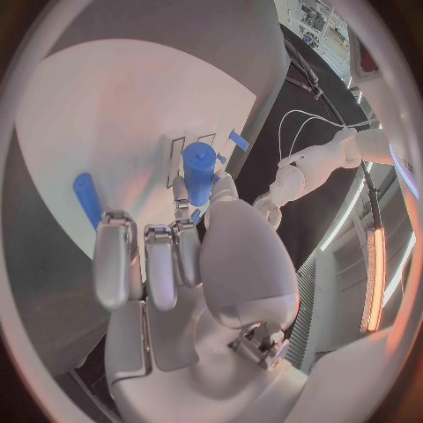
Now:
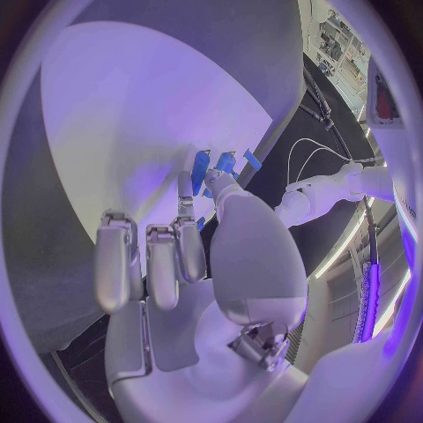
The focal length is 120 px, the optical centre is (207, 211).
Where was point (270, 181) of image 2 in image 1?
[263, 160]
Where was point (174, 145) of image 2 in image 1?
[148, 143]
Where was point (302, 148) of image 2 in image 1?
[292, 120]
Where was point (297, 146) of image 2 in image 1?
[287, 119]
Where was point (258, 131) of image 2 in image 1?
[242, 110]
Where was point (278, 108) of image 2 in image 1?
[262, 84]
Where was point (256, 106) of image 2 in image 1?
[234, 84]
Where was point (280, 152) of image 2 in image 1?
[270, 129]
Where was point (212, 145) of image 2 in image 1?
[189, 132]
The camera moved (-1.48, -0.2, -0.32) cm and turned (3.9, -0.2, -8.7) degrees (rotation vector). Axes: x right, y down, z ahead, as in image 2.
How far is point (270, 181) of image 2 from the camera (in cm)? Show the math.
Match in image 1: (263, 160)
Lens distortion: too large to triangulate
Depth by eye ≈ 70.8 cm
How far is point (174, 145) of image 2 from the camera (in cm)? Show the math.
Match in image 1: (148, 143)
Lens distortion: too large to triangulate
Depth by eye ≈ 9.9 cm
